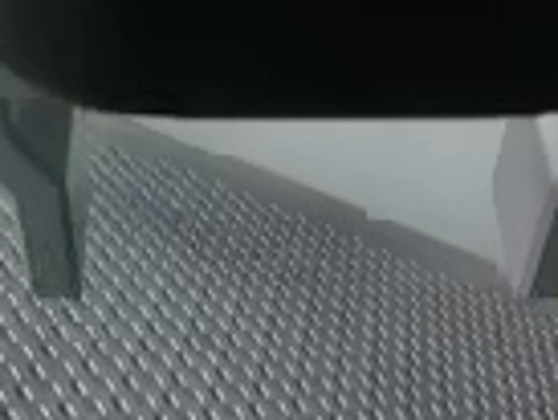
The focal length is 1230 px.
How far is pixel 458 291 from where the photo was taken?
0.817 meters

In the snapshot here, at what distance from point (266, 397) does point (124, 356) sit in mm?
72

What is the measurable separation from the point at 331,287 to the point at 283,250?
4.3cm

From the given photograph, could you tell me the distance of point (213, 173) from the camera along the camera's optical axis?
83.7cm

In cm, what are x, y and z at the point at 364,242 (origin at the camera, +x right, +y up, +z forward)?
(5.7, -2.2, 82.8)

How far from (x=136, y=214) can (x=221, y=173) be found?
0.125m

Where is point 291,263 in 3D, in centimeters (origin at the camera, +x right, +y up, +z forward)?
(0.7, -3.2, 75.2)

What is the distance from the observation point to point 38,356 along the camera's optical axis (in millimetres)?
548

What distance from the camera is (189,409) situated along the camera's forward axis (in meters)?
0.557

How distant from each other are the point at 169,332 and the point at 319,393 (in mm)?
81

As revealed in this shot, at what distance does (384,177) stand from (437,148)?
62 mm

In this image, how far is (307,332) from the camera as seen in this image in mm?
674

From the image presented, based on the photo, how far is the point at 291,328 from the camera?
67.2 cm

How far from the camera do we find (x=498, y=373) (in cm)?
72.5

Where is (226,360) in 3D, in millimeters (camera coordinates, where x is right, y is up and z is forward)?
(-26, -75, 609)

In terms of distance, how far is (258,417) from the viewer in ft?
1.882

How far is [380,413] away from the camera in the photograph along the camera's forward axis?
62.2cm
